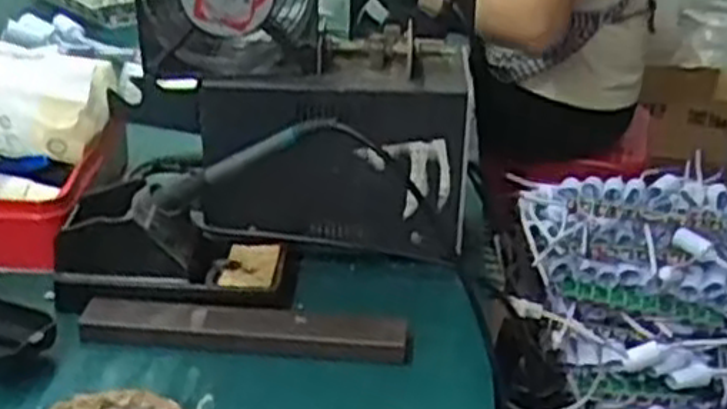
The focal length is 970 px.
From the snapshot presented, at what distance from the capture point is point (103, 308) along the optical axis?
0.622 metres

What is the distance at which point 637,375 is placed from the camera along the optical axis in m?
1.093

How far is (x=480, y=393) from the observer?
562 millimetres

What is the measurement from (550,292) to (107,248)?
65.5 centimetres

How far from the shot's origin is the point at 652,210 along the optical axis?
3.864ft

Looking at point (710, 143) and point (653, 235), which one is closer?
point (653, 235)

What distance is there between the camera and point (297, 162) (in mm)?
639

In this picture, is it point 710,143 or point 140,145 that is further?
point 710,143

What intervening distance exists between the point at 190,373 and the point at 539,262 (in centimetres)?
64.1

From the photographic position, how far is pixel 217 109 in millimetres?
645

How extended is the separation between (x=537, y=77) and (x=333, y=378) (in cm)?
87.6

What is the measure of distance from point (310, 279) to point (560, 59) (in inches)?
30.37

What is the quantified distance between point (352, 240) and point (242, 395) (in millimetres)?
176

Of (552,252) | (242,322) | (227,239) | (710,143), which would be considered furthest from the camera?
(710,143)

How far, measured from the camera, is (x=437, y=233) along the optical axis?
26.35 inches

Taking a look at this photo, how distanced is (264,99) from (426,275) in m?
0.167

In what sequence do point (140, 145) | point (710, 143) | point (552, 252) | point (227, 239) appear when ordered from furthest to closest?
point (710, 143) > point (552, 252) > point (140, 145) > point (227, 239)

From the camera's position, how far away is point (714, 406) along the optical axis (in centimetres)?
110.5

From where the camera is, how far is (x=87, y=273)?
2.077 feet

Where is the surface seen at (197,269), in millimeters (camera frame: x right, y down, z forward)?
(-116, 46, 680)

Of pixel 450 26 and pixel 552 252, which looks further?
pixel 552 252

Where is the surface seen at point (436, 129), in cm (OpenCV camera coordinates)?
(4.9, -5.0, 64.6)

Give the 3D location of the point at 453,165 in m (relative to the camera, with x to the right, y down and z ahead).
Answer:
(0.062, -0.027, 0.665)
